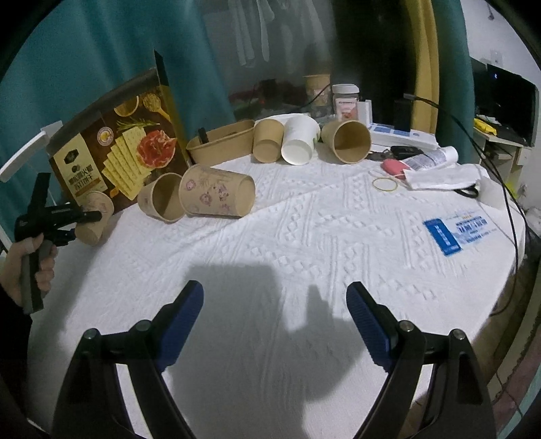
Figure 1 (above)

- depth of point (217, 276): 20.9 centimetres
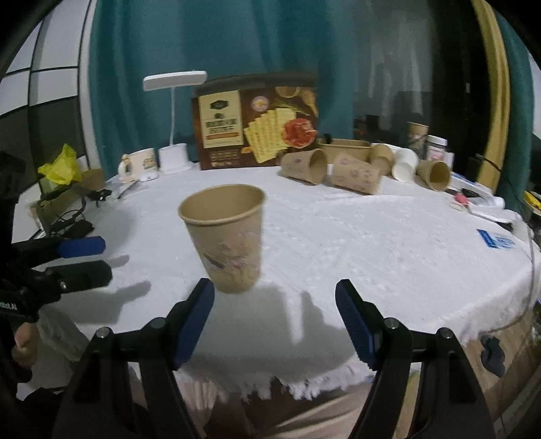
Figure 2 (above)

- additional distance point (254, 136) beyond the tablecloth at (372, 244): 26.9 centimetres
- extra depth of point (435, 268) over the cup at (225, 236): 3.8 centimetres
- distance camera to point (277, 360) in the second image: 12.9 centimetres
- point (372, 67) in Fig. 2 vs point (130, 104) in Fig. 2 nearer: Point (130, 104) in Fig. 2
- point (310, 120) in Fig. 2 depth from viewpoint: 48.3 centimetres
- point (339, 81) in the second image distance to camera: 48.1 centimetres
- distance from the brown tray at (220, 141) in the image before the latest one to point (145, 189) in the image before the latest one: 19.2 centimetres
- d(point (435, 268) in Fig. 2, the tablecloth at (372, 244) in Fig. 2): 9.2 centimetres
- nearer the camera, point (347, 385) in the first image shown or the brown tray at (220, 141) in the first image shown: Point (347, 385) in the first image shown
